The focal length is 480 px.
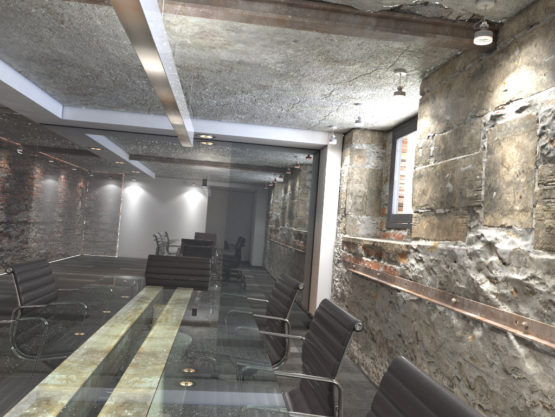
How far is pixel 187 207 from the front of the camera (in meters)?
5.28

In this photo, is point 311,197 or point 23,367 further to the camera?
point 311,197

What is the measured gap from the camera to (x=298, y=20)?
218 centimetres

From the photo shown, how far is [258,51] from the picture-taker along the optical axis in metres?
2.86

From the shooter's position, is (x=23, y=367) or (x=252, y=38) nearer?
(x=23, y=367)

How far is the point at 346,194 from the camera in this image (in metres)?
4.75

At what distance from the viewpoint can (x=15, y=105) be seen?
168 inches

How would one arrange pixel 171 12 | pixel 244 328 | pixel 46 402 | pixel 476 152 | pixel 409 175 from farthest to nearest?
pixel 409 175
pixel 476 152
pixel 171 12
pixel 244 328
pixel 46 402

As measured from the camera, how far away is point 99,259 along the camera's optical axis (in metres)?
5.16

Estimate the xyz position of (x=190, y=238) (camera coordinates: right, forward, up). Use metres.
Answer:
(-0.95, 5.28, -0.32)

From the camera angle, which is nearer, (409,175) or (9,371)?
(9,371)

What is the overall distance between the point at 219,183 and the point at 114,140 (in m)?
1.22

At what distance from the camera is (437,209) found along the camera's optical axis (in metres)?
2.75

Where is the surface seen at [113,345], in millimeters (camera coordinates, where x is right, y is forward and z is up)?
(-528, 1548, -439)

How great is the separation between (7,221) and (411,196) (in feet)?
13.4

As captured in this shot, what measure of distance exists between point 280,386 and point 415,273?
127 cm

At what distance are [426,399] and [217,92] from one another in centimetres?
325

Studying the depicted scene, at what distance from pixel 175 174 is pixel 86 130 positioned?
1.05 metres

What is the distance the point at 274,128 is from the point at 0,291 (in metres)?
3.33

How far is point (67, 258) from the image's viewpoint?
512 centimetres

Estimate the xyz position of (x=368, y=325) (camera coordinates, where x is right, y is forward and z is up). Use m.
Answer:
(0.71, 3.75, -0.91)

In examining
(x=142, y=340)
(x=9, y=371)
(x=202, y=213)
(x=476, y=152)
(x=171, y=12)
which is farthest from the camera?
(x=202, y=213)

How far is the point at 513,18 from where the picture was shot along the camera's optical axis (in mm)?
2160
